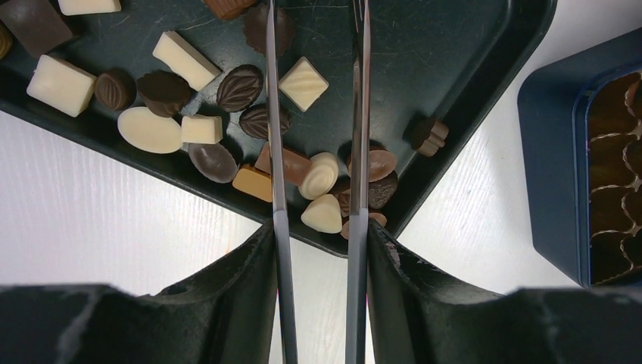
For alignment with the dark blue box near <560, 87>, the direction of travel is right.
Measured along the approach axis, the fingertips are short of the tray near <453, 45> by 13.9 centimetres.
The camera sees the chocolate near <241, 85> at a depth of 20.7 centimetres.
The sideways correction needed to align the end effector with the tray near <453, 45> is 9.3 centimetres to the right.
Compared with the fingertips, the chocolate near <241, 85> sits off to the side by 5.1 centimetres to the left.
Looking down the gripper's axis, the fingertips are behind the dark blue box near <560, 87> by 10.3 centimetres.
